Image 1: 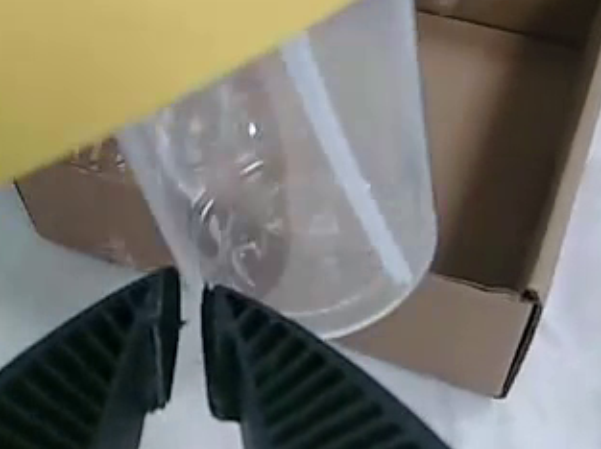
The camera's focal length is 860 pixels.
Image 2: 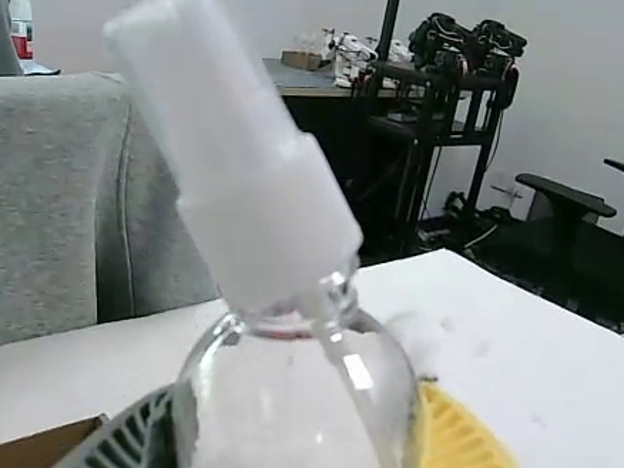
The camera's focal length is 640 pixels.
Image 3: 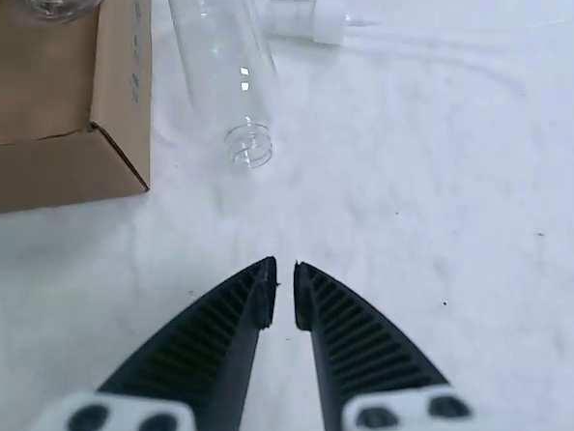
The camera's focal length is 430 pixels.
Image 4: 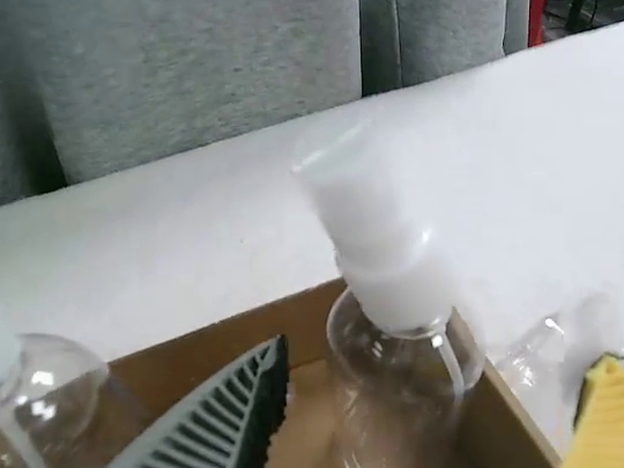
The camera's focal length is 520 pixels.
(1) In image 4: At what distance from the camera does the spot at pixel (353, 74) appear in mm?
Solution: 410 mm
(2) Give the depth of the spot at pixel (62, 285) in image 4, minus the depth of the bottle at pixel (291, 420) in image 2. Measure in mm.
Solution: 166 mm
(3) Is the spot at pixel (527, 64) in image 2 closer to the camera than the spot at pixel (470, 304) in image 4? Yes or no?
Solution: no
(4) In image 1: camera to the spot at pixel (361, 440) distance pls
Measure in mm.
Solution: 101 mm
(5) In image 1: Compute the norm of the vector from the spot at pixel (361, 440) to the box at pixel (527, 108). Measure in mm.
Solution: 273 mm
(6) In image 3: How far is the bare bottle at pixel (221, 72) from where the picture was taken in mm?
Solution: 270 mm
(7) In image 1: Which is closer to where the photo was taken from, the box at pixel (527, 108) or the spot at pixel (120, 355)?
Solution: the spot at pixel (120, 355)
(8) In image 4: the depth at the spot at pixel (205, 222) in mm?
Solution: 330 mm
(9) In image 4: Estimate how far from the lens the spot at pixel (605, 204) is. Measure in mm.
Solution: 307 mm
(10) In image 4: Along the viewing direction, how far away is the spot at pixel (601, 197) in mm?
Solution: 311 mm
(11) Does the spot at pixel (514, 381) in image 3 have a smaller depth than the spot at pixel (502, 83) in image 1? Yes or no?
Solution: yes
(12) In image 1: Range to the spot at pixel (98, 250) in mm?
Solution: 301 mm
